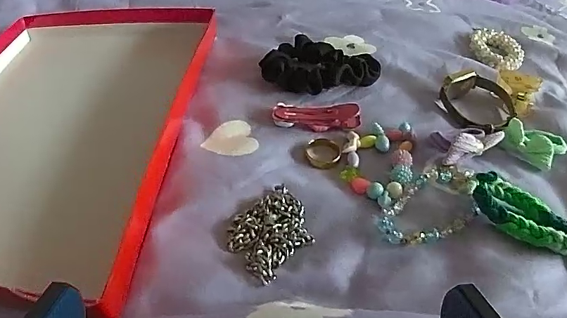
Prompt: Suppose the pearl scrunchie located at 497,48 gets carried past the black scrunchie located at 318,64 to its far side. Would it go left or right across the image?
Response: left

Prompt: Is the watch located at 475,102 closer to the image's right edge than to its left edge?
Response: yes

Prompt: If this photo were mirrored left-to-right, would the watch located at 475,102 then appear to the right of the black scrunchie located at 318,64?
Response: no

